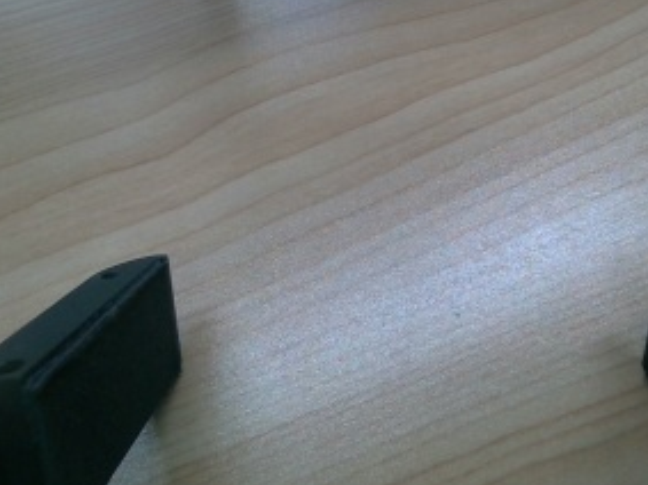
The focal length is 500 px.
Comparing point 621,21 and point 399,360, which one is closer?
point 399,360

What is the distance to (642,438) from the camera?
0.09 m

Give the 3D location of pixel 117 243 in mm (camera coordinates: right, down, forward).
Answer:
(-45, 0, 115)

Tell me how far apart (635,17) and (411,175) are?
0.09m

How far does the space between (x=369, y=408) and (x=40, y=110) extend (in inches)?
4.42

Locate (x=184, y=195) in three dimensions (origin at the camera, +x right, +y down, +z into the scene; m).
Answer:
(-0.032, -0.011, 0.119)

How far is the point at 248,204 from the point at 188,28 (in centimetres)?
6.3

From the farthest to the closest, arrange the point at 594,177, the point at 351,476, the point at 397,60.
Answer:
the point at 397,60 → the point at 594,177 → the point at 351,476

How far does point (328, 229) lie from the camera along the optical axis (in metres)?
0.11

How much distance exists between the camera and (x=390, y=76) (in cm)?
13.2

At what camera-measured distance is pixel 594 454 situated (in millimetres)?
87

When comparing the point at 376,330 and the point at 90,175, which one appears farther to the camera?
the point at 90,175

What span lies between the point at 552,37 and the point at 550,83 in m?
0.02

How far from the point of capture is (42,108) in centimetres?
13.5

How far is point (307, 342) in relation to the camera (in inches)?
3.97

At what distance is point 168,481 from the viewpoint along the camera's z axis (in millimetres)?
91

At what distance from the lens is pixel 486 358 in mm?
96

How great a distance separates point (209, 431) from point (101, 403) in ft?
0.10

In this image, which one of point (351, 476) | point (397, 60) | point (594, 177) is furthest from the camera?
point (397, 60)

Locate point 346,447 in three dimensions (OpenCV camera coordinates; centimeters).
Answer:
(0.4, 3.8, 9.1)

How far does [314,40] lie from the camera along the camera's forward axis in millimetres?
140

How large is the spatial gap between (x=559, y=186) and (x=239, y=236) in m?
0.07

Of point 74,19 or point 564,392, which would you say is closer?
point 564,392
